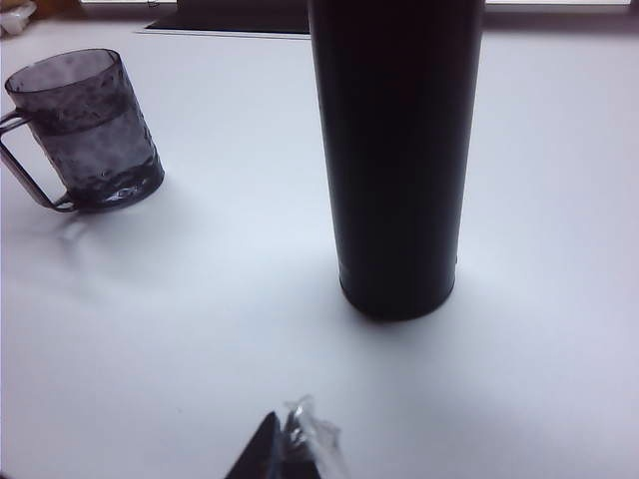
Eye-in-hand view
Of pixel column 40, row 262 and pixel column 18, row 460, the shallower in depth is pixel column 18, row 460.
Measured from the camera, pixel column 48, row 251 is 12.6 in away.
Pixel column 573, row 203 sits 11.7 in from the camera.
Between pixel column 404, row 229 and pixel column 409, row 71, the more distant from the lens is pixel column 404, row 229.
